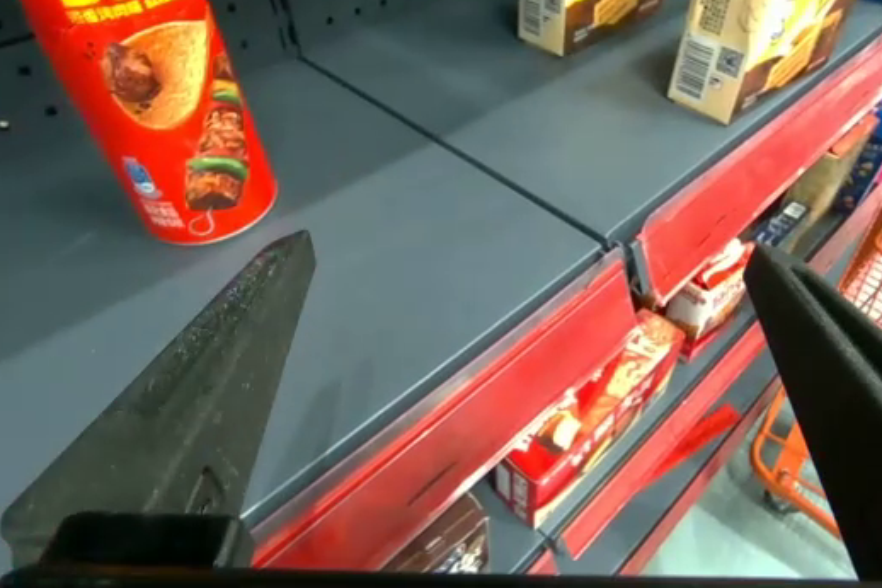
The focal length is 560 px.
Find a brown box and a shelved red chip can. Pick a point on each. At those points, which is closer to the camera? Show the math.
Brown box: at (578, 7), depth ≈ 36.9 cm
Shelved red chip can: at (123, 26), depth ≈ 20.5 cm
Depths: 20.5 < 36.9
Answer: shelved red chip can
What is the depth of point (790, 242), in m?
0.739
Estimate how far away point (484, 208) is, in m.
0.279
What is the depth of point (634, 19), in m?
0.411
